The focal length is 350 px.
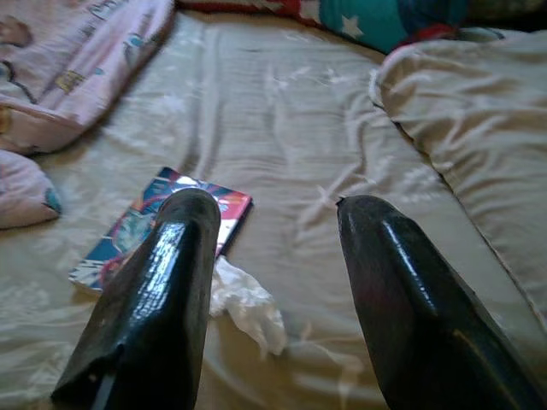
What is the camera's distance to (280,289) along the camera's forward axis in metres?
0.419

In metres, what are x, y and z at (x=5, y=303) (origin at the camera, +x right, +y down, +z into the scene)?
(-0.310, 0.118, 0.393)

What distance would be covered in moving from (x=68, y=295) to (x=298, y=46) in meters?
0.767

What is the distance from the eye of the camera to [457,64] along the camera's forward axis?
61.6 cm

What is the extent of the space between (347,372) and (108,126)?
56.8cm

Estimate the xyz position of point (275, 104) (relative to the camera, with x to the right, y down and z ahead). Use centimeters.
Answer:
(0.3, -20.2, 71.5)

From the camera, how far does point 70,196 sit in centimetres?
50.8

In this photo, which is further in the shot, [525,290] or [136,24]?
[136,24]

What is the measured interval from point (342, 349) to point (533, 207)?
0.292 meters

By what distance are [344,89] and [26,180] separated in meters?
0.623

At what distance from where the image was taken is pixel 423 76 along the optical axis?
62.7 cm

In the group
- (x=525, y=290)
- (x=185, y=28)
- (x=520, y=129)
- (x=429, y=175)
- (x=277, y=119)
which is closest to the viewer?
(x=525, y=290)

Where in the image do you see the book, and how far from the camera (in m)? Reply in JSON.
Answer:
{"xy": [131, 229], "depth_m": 0.454}

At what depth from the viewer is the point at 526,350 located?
15.03 inches

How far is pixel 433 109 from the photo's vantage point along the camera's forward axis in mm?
578

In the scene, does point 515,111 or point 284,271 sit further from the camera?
point 515,111

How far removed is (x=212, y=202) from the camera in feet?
0.307

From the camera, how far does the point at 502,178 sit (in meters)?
0.455
